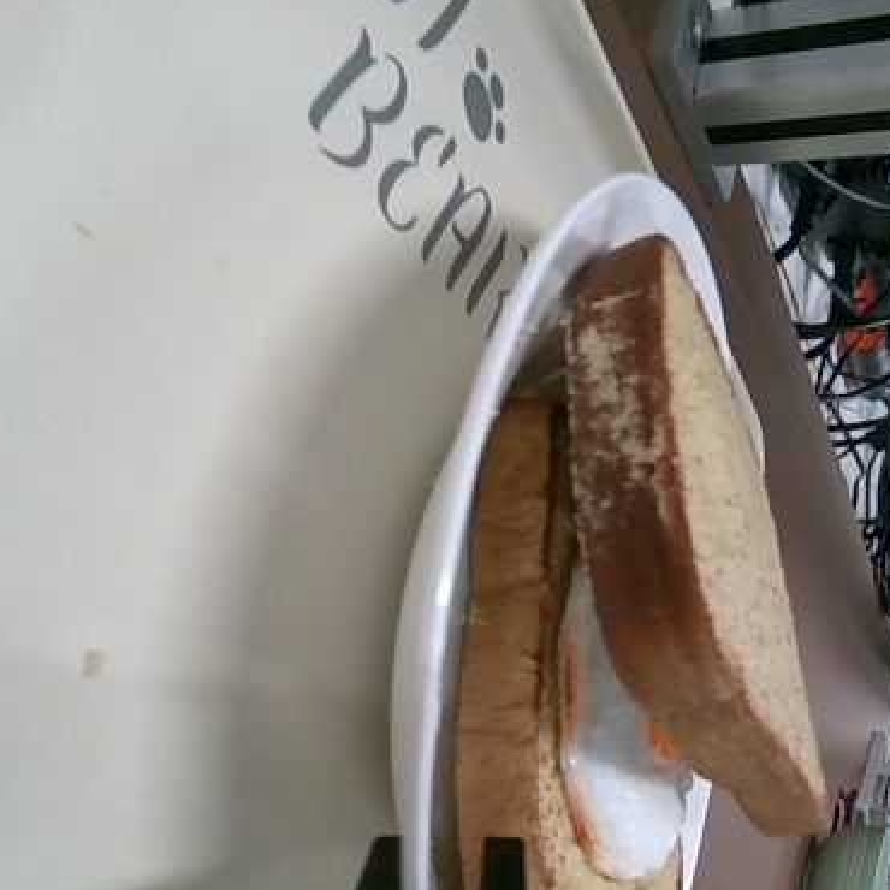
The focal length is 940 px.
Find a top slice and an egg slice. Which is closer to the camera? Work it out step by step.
Top slice: at (679, 540), depth ≈ 14.9 cm
Egg slice: at (626, 782), depth ≈ 19.4 cm
Compare the depths: 14.9 < 19.4
Answer: top slice
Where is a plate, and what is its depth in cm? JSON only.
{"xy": [631, 205], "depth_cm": 20.3}
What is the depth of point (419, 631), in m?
0.155
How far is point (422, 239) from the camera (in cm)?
19.5
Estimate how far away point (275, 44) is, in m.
0.153
